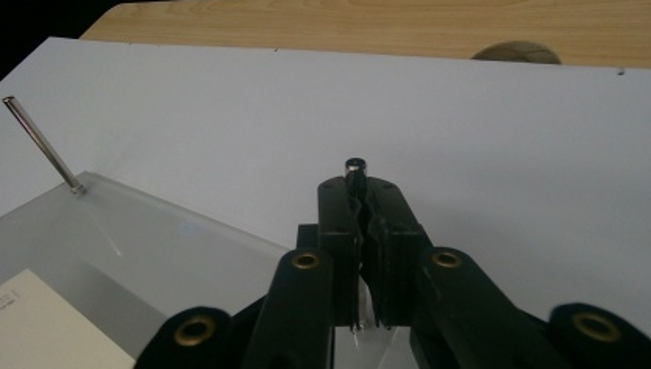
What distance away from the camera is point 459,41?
0.224 meters

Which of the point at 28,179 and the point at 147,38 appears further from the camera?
the point at 147,38

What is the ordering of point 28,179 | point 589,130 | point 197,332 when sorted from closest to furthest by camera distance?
1. point 197,332
2. point 589,130
3. point 28,179

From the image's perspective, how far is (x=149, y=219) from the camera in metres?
0.204

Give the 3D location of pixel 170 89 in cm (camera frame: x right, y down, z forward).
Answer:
(-12.6, -7.7, 27.5)

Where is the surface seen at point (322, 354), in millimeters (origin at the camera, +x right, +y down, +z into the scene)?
(0, 24, 47)

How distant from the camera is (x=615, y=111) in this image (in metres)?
0.144

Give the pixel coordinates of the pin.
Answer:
(355, 169)

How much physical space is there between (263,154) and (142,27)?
32.9 centimetres

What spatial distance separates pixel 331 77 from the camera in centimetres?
21.6

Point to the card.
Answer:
[49, 329]

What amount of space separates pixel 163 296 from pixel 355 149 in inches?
4.88

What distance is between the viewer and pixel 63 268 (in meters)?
0.206

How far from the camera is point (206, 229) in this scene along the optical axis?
185 mm

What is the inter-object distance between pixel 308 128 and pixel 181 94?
128 mm

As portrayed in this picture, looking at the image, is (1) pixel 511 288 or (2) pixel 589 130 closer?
(1) pixel 511 288

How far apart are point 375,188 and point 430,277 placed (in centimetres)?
3.7

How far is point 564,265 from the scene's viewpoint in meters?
0.121

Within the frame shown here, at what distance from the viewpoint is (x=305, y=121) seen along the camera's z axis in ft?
0.668
